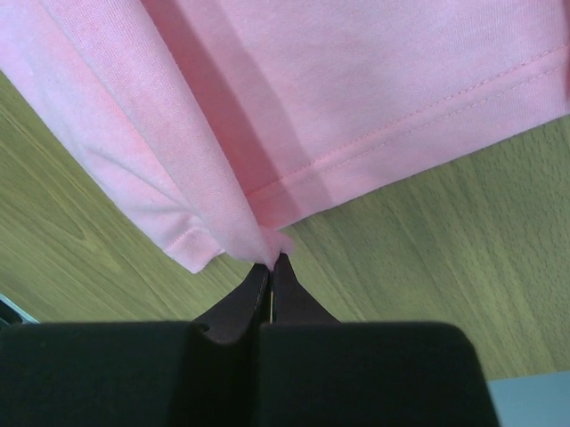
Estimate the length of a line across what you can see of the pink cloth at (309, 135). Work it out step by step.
Real size ≈ 19.5 cm
Edges: (55, 135), (510, 135)
Size in pixels = 510 − 55 = 455 px
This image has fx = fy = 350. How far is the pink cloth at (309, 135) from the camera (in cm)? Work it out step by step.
Distance from the camera = focal length × real size ÷ size in pixels = 350 × 19.5 ÷ 455 = 15.0 cm
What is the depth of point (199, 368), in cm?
4.2
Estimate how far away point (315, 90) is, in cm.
13.5
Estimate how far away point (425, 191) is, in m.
0.15
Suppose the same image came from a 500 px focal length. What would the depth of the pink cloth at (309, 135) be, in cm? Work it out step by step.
Distance from the camera = focal length × real size ÷ size in pixels = 500 × 19.5 ÷ 455 = 21.4 cm
